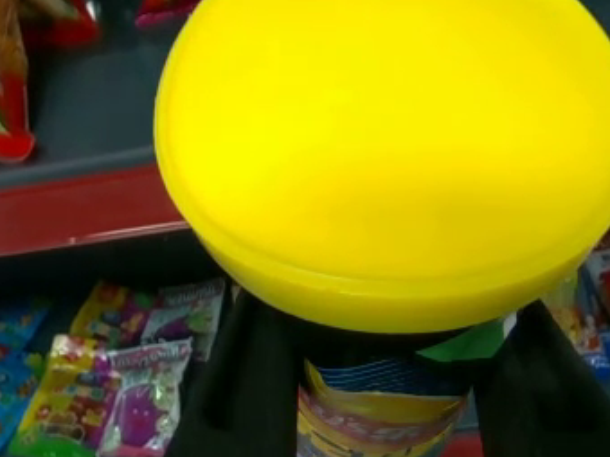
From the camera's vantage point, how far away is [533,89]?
7.1 cm

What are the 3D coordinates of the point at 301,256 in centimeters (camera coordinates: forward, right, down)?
(6.5, 0.0, 0.3)

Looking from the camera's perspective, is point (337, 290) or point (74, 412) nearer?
point (337, 290)

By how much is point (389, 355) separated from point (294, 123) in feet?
0.119

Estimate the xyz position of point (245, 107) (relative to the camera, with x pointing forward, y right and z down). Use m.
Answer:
(0.074, -0.007, -0.015)

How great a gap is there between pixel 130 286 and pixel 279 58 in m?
0.831

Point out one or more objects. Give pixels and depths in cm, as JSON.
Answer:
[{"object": "yellow-lidded can", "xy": [398, 139], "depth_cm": 7.0}]

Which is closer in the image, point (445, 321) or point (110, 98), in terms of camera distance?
point (445, 321)

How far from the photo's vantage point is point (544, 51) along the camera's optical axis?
73 mm

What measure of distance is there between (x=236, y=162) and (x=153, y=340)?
701 mm

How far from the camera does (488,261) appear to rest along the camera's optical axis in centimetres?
6.3

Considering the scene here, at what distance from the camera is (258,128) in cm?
7.3

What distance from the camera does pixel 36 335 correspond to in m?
0.813

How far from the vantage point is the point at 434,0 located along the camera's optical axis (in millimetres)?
77

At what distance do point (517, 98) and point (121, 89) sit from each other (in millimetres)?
371

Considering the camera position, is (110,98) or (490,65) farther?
(110,98)

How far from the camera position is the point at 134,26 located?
475 millimetres

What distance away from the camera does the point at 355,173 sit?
0.225ft
